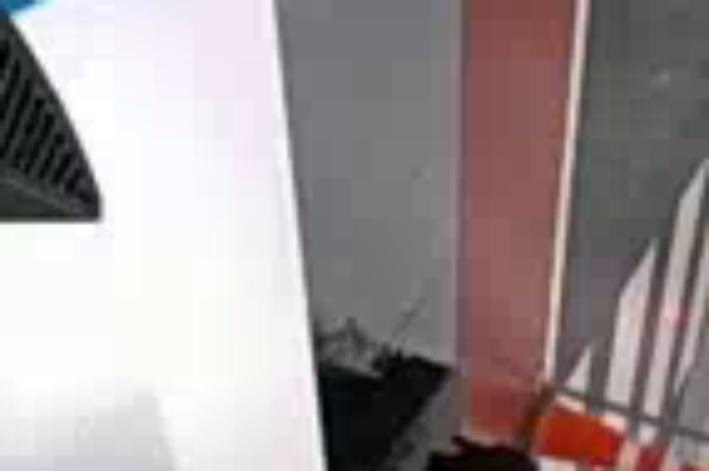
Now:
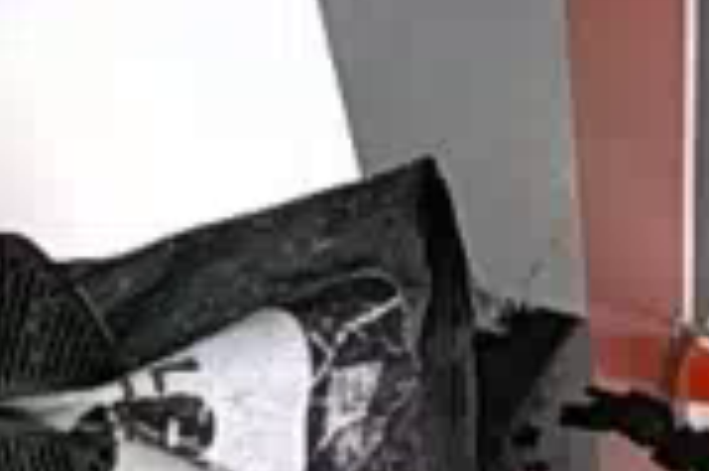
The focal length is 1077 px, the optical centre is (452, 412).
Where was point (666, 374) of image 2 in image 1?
[523, 428]
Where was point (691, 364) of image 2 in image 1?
[548, 421]
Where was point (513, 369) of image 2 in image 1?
[384, 414]
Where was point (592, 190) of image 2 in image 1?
[470, 246]
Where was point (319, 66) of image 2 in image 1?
[277, 129]
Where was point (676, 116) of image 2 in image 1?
[554, 182]
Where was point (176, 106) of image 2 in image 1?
[150, 157]
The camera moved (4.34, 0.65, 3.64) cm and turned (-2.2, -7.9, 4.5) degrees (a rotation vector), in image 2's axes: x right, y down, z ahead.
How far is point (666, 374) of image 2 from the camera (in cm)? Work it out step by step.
Match in image 1: (523, 428)
Lens distortion: small
Without the rotation = (523, 428) rotated by (2.2, 7.9, -4.5) degrees = (674, 375)
Parallax in x = 674 − 666 = 8 px, too small to triangulate
Depth by eye ≈ 416.4 cm
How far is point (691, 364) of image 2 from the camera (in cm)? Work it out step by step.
Match in image 1: (548, 421)
Lens distortion: small
Without the rotation = (548, 421) rotated by (2.2, 7.9, -4.5) degrees = (699, 366)
Parallax in x = 699 − 691 = 8 px, too small to triangulate
Depth by eye ≈ 422.8 cm
